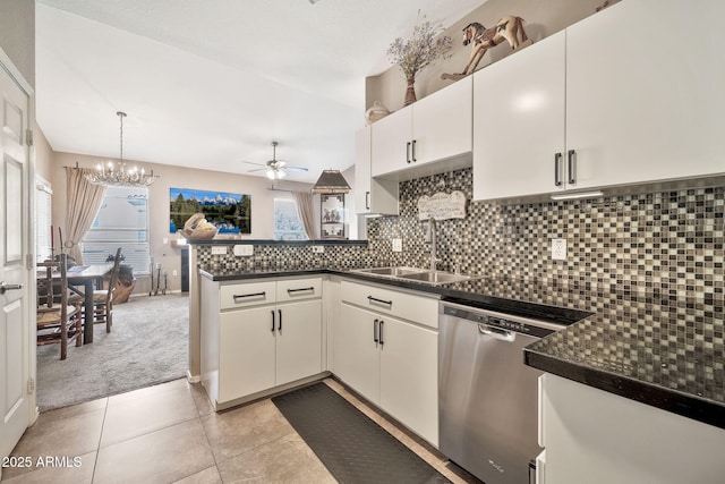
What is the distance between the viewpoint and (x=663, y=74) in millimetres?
1098

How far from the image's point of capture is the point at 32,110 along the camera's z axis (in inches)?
75.1

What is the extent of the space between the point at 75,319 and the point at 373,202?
349 centimetres

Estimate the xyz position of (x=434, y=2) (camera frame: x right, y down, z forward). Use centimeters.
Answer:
(49, -162, 205)

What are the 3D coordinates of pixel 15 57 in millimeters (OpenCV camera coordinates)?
(-1919, -1020, 1671)

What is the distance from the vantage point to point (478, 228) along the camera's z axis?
81.1 inches

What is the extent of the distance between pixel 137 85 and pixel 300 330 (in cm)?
354

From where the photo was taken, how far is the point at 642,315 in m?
1.06

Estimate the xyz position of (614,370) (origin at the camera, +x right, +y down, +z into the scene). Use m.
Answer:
(0.50, 0.25, 0.60)

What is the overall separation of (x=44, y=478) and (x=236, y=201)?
6.23 m

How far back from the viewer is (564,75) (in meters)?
1.35

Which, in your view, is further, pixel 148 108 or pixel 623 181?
pixel 148 108

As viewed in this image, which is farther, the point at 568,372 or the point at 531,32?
the point at 531,32

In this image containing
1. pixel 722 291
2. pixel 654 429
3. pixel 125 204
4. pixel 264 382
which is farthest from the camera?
pixel 125 204

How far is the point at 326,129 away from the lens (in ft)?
17.0

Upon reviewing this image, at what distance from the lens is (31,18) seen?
187 cm

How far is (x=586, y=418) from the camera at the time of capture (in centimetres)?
62

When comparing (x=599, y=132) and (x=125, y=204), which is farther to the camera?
(x=125, y=204)

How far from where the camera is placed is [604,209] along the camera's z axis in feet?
4.94

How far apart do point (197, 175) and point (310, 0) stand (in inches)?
226

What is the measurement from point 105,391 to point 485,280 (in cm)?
287

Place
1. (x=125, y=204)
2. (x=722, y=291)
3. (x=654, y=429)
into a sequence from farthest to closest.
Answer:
(x=125, y=204), (x=722, y=291), (x=654, y=429)

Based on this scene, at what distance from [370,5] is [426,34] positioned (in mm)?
438
